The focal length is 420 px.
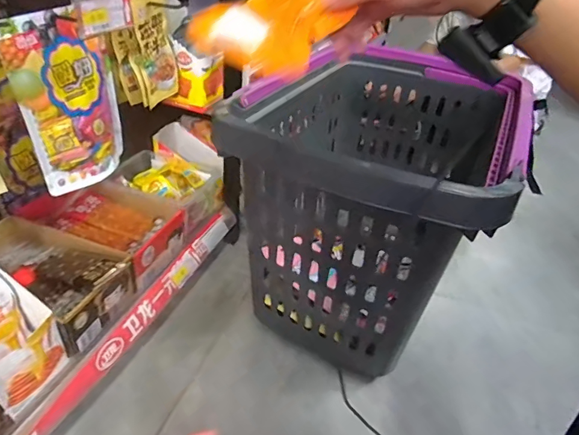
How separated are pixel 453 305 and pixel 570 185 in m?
0.90

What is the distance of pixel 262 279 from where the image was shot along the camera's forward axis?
2.537ft

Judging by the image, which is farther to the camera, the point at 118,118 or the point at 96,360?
the point at 118,118

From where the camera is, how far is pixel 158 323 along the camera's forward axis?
848 mm

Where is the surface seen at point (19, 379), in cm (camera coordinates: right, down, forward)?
(-35.8, 21.5, 56.3)

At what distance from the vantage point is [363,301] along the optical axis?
0.67m

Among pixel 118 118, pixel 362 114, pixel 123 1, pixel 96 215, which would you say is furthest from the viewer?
pixel 362 114

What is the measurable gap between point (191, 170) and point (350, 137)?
41.2cm

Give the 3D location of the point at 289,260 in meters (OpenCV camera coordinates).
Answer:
(0.000, 0.069, 0.686)

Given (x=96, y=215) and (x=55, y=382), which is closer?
(x=55, y=382)

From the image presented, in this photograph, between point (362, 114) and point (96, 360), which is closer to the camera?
point (96, 360)

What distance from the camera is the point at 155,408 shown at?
776mm

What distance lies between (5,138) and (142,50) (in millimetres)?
283

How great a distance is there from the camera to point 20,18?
0.54 meters

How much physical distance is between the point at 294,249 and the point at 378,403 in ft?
1.14

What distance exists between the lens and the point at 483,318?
3.148 feet

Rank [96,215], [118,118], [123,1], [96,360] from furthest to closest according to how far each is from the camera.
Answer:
[96,215], [118,118], [96,360], [123,1]

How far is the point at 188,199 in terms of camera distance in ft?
2.83

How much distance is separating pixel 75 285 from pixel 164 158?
1.267ft

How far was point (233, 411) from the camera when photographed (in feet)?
2.41

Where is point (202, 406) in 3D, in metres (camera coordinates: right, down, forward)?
(-0.148, 0.321, 0.724)

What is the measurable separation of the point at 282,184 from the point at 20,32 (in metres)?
0.39

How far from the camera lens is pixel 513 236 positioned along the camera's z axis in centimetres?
115.7
